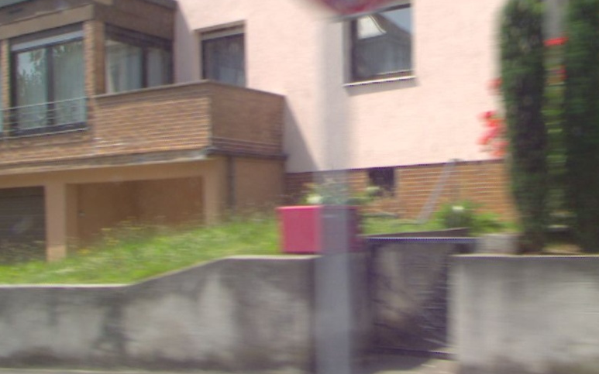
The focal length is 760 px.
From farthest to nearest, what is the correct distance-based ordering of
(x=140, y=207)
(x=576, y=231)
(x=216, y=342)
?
(x=140, y=207) → (x=576, y=231) → (x=216, y=342)

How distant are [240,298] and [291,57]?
748 cm

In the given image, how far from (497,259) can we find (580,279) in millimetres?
621

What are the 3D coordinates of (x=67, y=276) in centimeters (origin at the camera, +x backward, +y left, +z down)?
(-698, 204, 77)

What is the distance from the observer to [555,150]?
19.4 ft

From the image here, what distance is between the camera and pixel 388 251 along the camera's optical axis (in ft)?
22.9

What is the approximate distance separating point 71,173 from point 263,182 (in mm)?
3541

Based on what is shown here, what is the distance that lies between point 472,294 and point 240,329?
73.9 inches

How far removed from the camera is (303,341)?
6.00 metres

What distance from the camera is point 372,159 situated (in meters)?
12.0

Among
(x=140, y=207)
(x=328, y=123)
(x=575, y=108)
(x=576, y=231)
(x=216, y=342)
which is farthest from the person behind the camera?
(x=140, y=207)

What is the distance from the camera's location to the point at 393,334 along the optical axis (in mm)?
7131

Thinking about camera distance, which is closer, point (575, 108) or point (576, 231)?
point (575, 108)

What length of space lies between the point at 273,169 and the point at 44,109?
4.44 metres

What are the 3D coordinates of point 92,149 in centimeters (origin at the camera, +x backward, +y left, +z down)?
(-1303, 339, -59)

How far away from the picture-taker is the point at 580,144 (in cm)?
576

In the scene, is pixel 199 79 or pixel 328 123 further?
pixel 328 123

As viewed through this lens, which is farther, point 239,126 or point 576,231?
point 239,126

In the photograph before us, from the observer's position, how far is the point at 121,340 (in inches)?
254

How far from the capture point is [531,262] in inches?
218

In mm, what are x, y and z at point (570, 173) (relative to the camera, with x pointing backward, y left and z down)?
(-5825, -2140, -108)

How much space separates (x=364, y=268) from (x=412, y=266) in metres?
1.04

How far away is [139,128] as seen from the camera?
12428 mm
